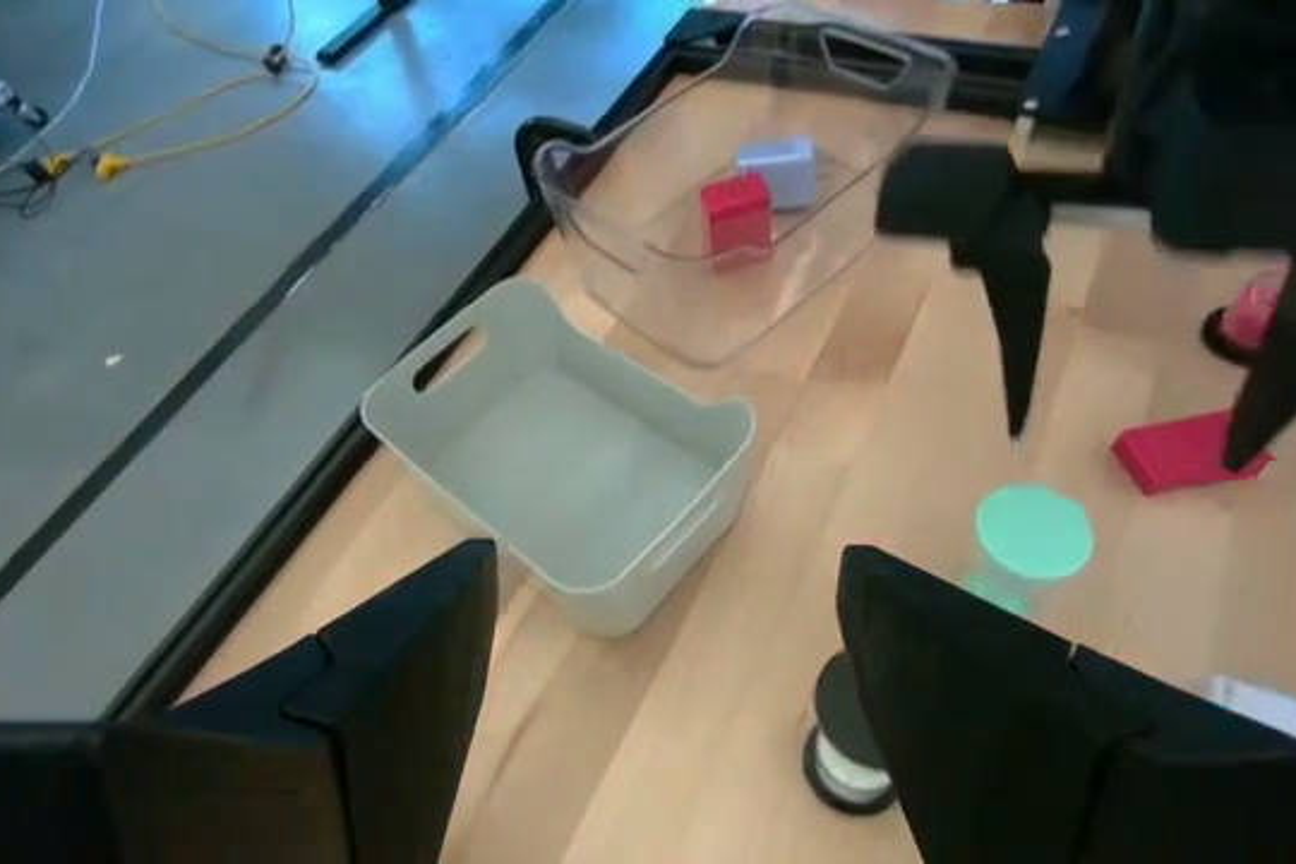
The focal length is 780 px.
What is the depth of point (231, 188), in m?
2.269
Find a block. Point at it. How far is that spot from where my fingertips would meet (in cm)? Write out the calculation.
Where the fingertips would meet: pixel (664, 575), depth ~ 11.0 cm
Block: pixel (1170, 454), depth ~ 41.4 cm
Forward = object depth - fingertip depth = 41.4 - 11.0 = 30.4 cm
Right of the fingertips ~ 30.0 cm
Down from the fingertips ~ -1.1 cm
Distance = sqrt(forward**2 + right**2 + down**2) = sqrt(30.4**2 + 30.0**2 + (-1.1)**2) = 42.7 cm
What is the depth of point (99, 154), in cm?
250.9
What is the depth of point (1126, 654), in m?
0.373
